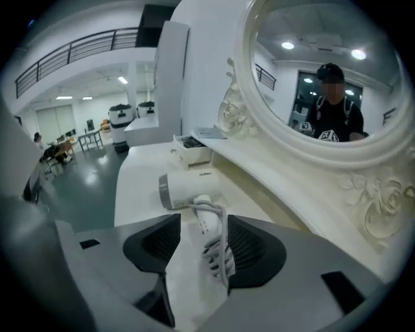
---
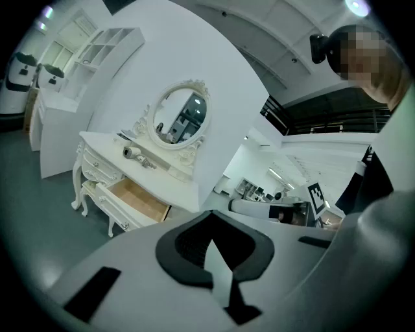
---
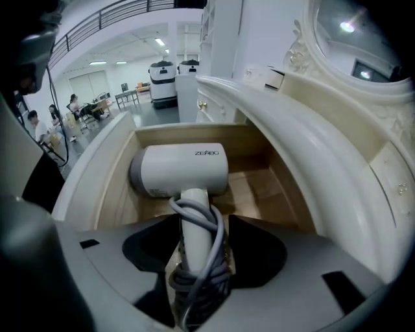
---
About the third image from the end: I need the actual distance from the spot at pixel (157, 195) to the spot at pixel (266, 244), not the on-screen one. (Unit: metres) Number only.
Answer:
0.244
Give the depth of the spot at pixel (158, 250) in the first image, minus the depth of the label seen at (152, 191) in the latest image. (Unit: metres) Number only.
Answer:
-0.060
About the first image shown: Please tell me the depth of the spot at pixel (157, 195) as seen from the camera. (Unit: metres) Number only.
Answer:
0.226
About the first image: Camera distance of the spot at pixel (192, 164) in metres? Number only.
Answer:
0.333
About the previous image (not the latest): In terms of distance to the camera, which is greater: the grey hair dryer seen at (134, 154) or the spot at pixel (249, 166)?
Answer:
spot at pixel (249, 166)
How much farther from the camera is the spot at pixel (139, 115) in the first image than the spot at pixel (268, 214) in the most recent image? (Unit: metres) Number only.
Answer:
1.703
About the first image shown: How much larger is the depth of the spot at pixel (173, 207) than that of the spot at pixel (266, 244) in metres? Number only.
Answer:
0.134
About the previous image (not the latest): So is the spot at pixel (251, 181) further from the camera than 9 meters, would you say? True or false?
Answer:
False.
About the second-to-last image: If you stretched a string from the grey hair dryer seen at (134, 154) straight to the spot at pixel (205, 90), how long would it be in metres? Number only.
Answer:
0.798
